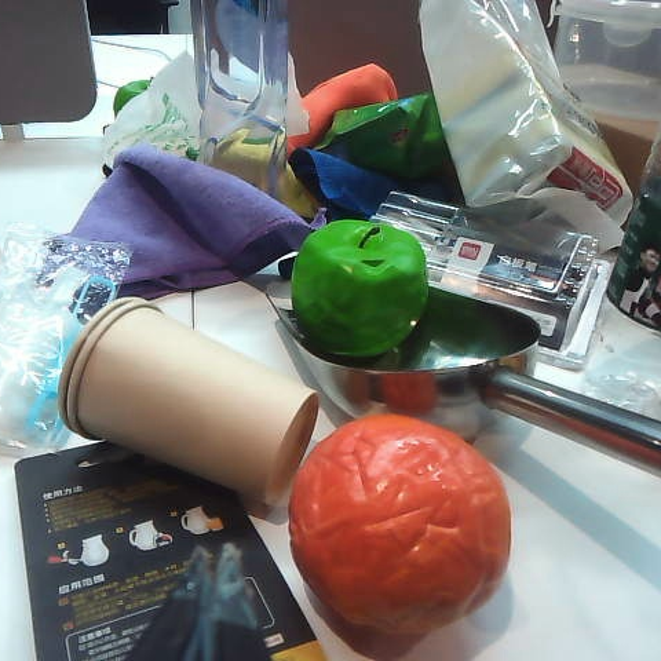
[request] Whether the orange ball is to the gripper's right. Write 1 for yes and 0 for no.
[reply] 1
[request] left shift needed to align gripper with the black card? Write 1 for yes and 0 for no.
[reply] 1
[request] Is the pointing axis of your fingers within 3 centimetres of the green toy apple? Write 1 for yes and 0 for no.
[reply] 0
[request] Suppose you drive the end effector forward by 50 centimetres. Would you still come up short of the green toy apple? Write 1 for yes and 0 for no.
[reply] 0
